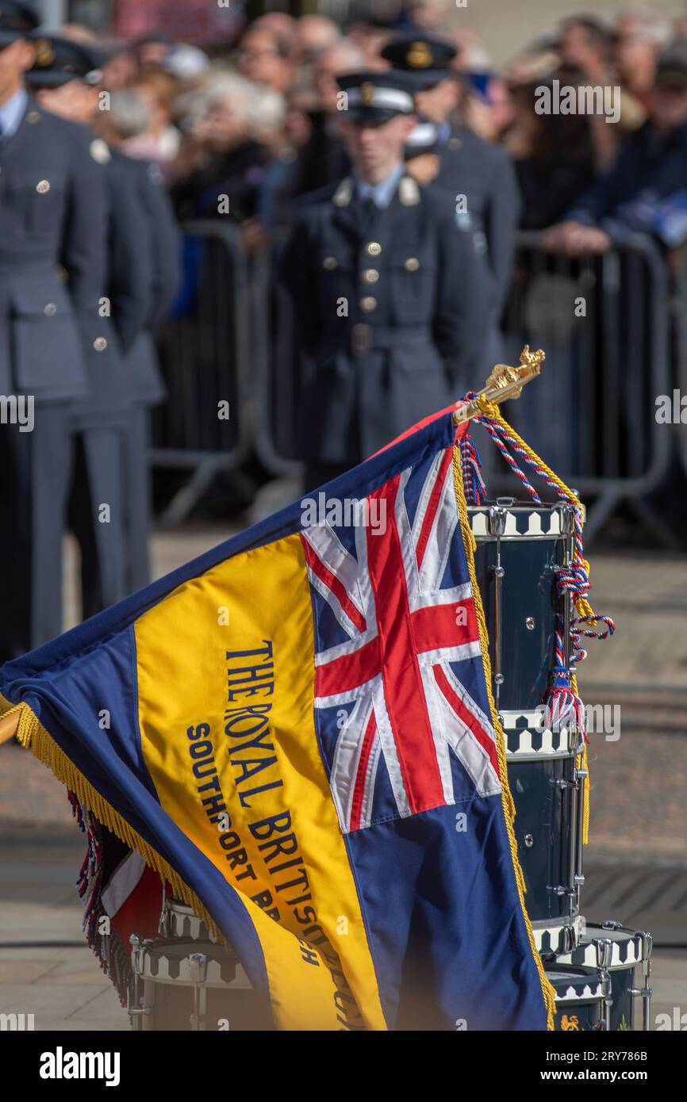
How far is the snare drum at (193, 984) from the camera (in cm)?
796.1
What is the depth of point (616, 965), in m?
8.12
